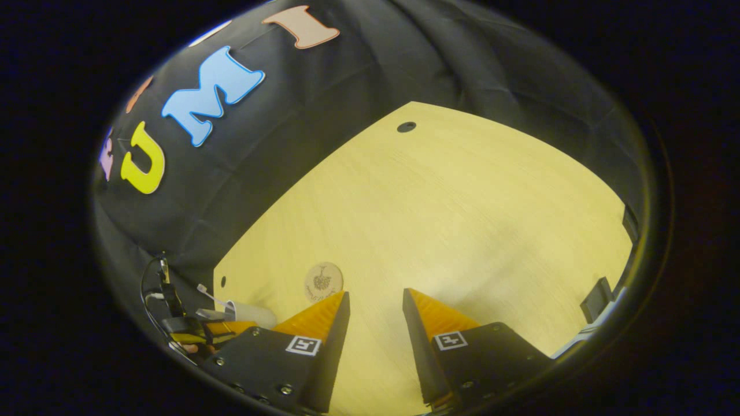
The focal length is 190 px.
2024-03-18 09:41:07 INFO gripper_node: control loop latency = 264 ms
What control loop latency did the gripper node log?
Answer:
264 ms
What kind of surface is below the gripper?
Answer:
A light wooden tabletop
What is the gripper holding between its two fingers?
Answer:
Nothing
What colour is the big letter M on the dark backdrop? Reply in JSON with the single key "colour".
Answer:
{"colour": "light blue"}
Does the camera see the coaster seen at (x=323, y=282) from a shorter distance than the spot at pixel (x=323, y=234)?
Answer:
Yep
Compare the depth of the spot at pixel (x=250, y=335) and the spot at pixel (x=302, y=159). Which is farther?
Answer:
The spot at pixel (x=302, y=159)
Length of the straight line joining the coaster seen at (x=323, y=282) and the spot at pixel (x=323, y=234)?
Answer:
~115 millimetres
